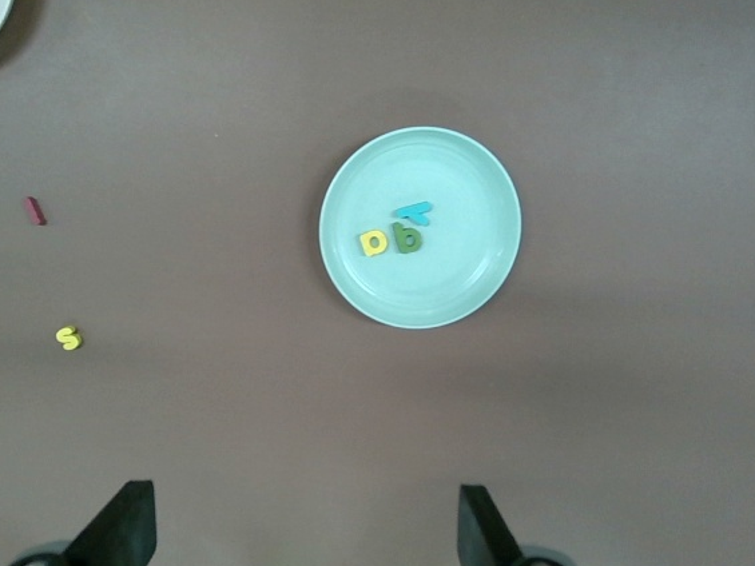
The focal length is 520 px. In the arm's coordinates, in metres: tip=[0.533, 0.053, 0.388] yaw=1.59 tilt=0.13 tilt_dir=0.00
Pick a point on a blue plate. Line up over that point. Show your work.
Blue plate: pixel (420, 211)
Going straight down, the gripper lands at: (331, 277)
Error right in the image ≈ 0.090 m
Error up in the image ≈ 0.063 m
Image right, in the arm's axes = (cos(yaw), sin(yaw)) = (cos(1.59), sin(1.59)) = (-0.019, 1.000)
Image up, in the arm's axes = (-sin(yaw), cos(yaw)) = (-1.000, -0.019)
Move = error right · image right + error up · image up = 0.090 · (-0.019, 1.000) + 0.063 · (-1.000, -0.019) = (-0.065, 0.089) m
Target = tip + move = (0.533, 0.053) + (-0.065, 0.089) = (0.468, 0.142) m
Length of the move = √((-0.065)² + 0.089²) = 0.110 m
Lined up to begin with (within 0.02 m)? 0.110 ≥ 0.02, so no
